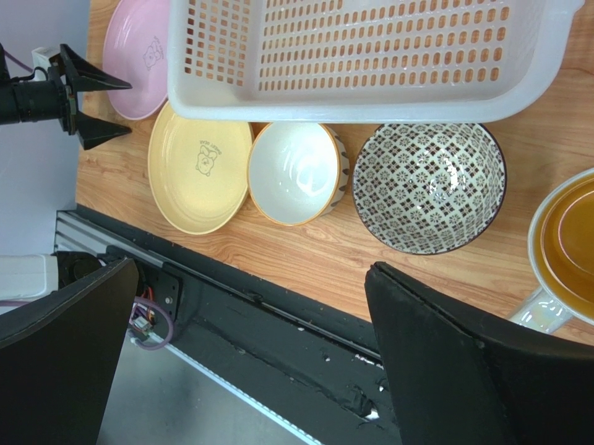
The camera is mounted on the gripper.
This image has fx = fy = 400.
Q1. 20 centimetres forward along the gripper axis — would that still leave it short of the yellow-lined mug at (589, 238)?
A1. no

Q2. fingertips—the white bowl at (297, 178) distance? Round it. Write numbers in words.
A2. twenty-eight centimetres

